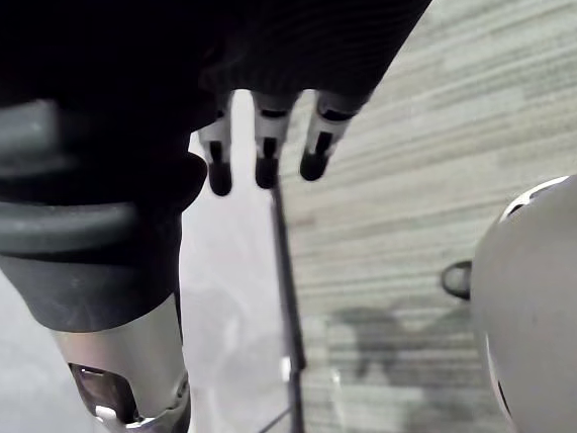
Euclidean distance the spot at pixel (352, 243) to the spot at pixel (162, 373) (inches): 22
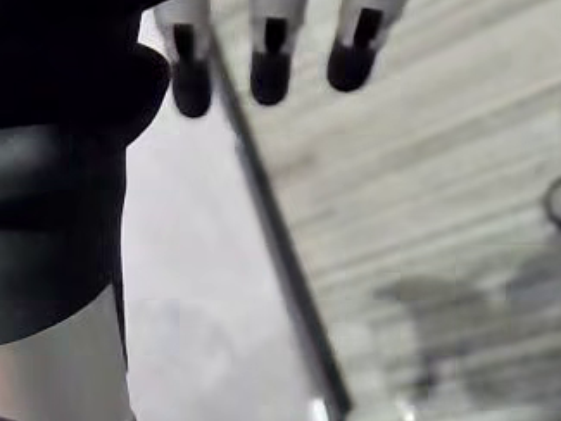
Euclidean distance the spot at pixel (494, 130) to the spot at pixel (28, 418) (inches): 22
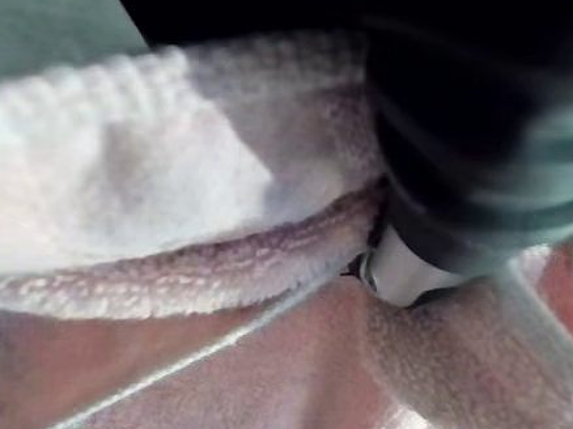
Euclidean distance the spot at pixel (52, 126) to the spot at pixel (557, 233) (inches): 3
